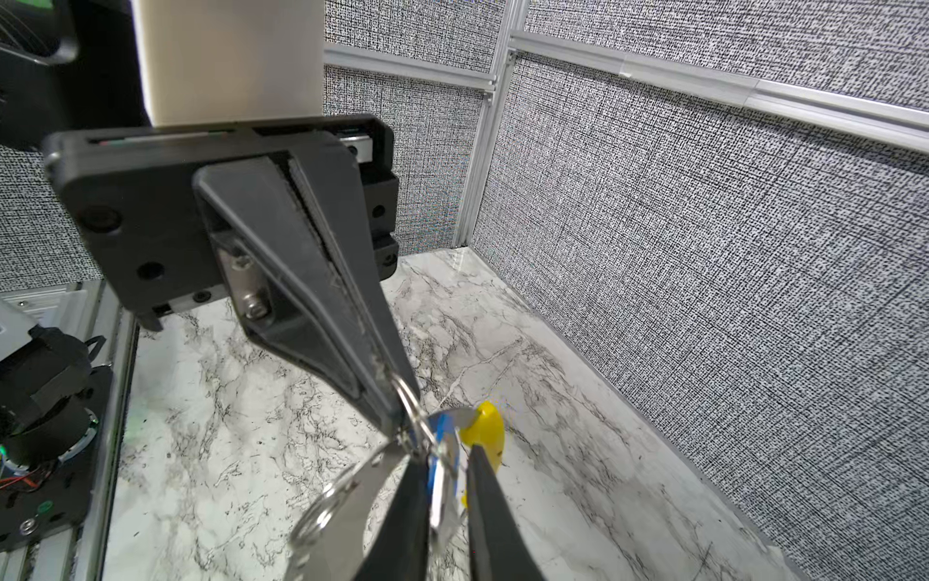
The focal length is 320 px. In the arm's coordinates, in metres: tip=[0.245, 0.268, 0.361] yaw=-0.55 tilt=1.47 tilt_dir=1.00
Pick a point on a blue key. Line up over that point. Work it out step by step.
Blue key: at (442, 442)
Going straight down, the gripper lands at: (447, 463)
Offset right in the picture ≈ -0.003 m
Offset up in the picture ≈ -0.002 m
Picture right, in the arm's axes = (cos(yaw), sin(yaw)) = (cos(-0.55), sin(-0.55)) = (0.853, -0.523)
Picture up, in the arm's axes = (-sin(yaw), cos(yaw)) = (0.523, 0.853)
Move = offset right × picture right + offset up × picture up = -0.003 × (0.853, -0.523) + (-0.002) × (0.523, 0.853) = (-0.004, 0.000) m
Target = tip + move = (0.245, 0.268) + (-0.004, 0.000) = (0.241, 0.268) m
Distance to move = √((-0.004)² + 0.000²) = 0.004 m
Lined up before the move (within 0.02 m)? 0.004 < 0.02, so yes
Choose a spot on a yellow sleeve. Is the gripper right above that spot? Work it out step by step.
Yellow sleeve: at (486, 427)
Going straight down, the gripper lands at: (447, 463)
Offset right in the picture ≈ 0.017 m
Offset up in the picture ≈ 0.020 m
Picture right, in the arm's axes = (cos(yaw), sin(yaw)) = (cos(-0.55), sin(-0.55)) = (0.853, -0.523)
Picture up, in the arm's axes = (-sin(yaw), cos(yaw)) = (0.523, 0.853)
Move = offset right × picture right + offset up × picture up = 0.017 × (0.853, -0.523) + 0.020 × (0.523, 0.853) = (0.025, 0.008) m
Target = tip + move = (0.245, 0.268) + (0.025, 0.008) = (0.270, 0.276) m
Distance to move = √(0.025² + 0.008²) = 0.026 m
Lined up (within 0.02 m)? 0.026 ≥ 0.02, so no
